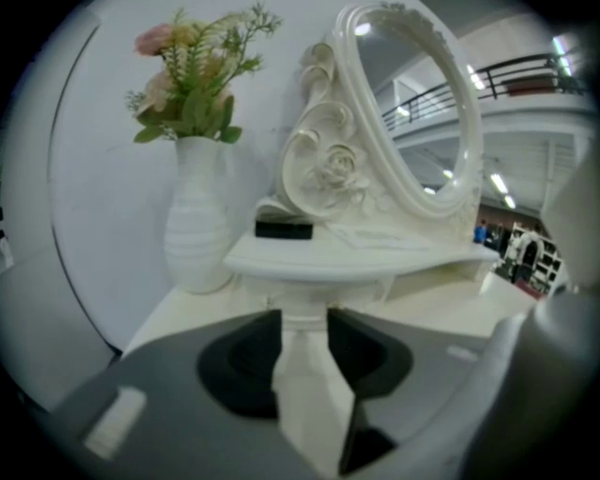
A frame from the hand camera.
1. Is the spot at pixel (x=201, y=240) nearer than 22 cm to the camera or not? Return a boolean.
True
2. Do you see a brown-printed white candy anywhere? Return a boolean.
False
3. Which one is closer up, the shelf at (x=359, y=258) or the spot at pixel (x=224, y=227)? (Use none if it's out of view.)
The shelf at (x=359, y=258).
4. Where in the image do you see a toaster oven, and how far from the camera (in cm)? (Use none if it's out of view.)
none
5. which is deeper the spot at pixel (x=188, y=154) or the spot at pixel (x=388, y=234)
The spot at pixel (x=388, y=234).
